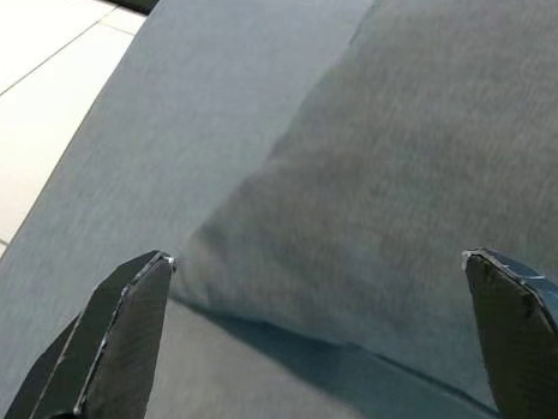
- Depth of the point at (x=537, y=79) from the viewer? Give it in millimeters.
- 209 mm.
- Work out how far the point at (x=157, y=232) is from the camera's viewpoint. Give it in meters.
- Looks like 0.336 m.
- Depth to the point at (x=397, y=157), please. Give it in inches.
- It's roughly 8.4 in from the lens.
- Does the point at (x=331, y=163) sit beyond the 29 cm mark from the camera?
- No
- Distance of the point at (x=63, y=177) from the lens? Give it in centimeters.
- 37.4 cm from the camera.
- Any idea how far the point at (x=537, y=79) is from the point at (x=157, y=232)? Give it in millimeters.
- I get 243 mm.
